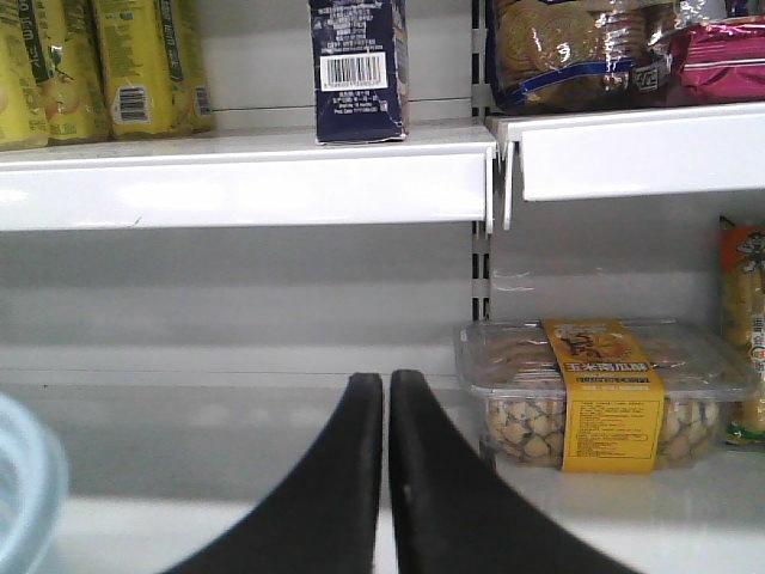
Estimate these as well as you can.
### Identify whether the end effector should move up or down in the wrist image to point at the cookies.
up

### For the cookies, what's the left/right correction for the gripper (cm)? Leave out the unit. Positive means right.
-0.9

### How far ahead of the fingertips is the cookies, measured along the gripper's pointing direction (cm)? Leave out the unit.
18.5

